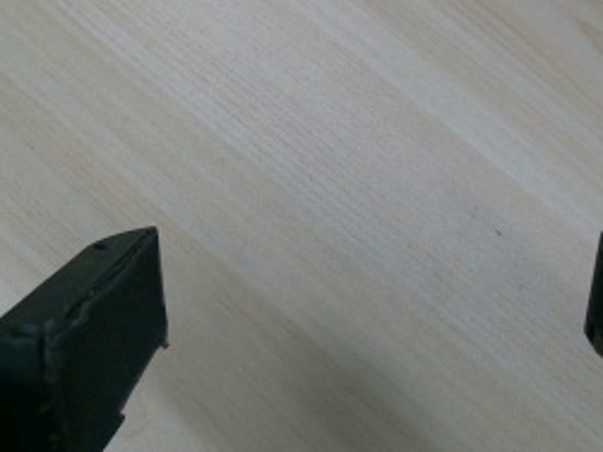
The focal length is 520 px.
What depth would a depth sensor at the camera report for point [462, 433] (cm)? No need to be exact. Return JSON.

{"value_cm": 14}

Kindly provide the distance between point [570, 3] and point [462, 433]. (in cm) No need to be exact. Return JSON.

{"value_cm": 16}

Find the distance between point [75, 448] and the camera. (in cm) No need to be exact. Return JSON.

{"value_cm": 7}

